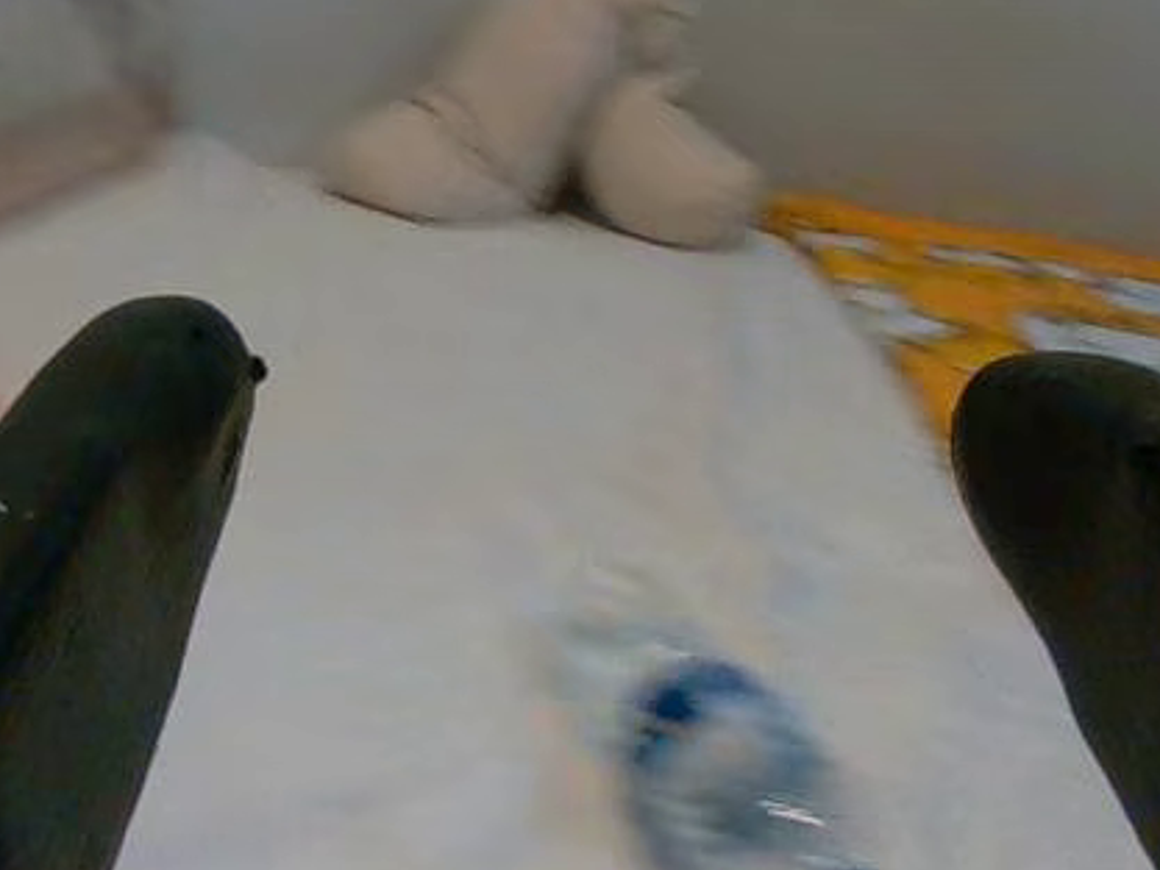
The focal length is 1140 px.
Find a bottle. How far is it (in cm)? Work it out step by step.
Location: (730, 813)
Edges: (629, 824), (806, 730)
Span in the image = √((806 − 629)² + (824 − 730)²) = 200 px
Physical span ≈ 7.2 cm
Distance from the camera = focal length × physical span ÷ span in the image = 1140 × 7.2 ÷ 200 = 41.0 cm
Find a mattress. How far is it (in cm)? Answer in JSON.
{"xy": [371, 618], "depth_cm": 50.4}
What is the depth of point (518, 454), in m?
0.69
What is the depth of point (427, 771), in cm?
41.9
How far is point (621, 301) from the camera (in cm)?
99.0
